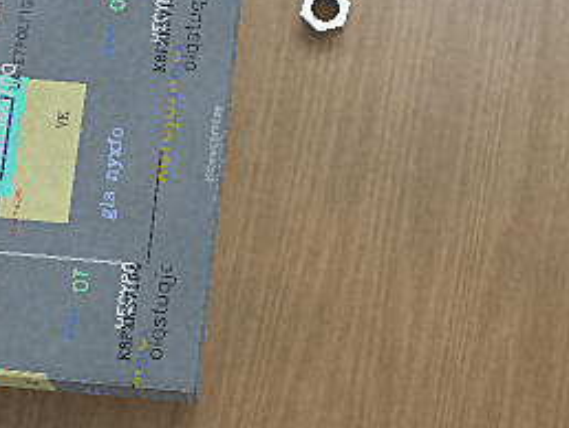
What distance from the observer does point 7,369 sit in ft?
1.656

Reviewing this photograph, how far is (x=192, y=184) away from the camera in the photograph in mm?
522

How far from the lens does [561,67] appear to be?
1.834 ft

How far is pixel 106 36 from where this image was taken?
1.765ft
